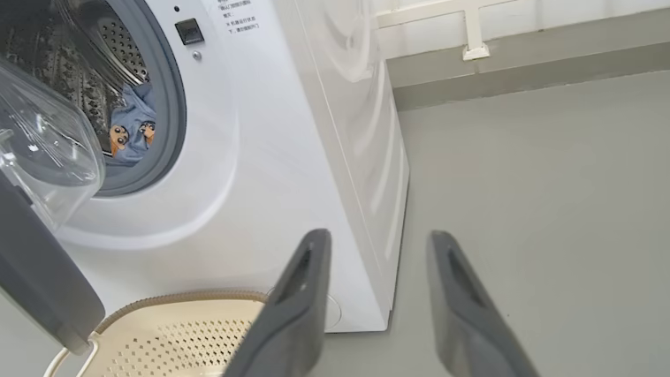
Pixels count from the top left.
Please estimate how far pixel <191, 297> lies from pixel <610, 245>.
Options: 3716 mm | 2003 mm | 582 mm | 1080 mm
582 mm
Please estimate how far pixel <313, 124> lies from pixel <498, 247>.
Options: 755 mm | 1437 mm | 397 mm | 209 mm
397 mm
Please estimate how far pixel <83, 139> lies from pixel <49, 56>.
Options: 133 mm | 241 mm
241 mm
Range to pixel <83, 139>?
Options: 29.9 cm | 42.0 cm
42.0 cm
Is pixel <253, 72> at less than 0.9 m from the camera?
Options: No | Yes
Yes
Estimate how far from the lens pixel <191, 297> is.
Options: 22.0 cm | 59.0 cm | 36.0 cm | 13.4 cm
59.0 cm
